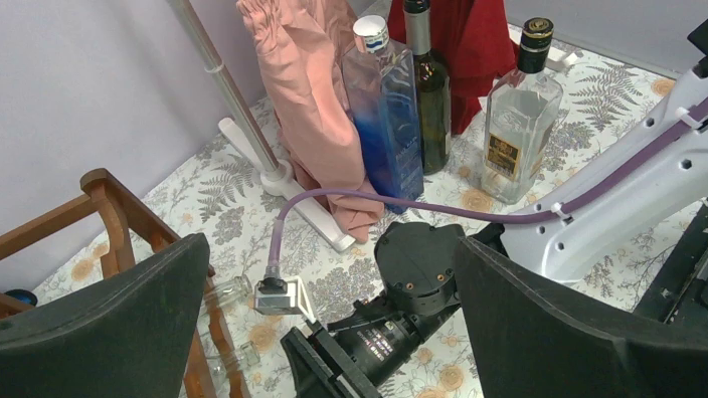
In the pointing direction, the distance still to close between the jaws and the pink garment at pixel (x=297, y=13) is 37.1 cm.
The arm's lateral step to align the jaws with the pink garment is 4.4 cm left.
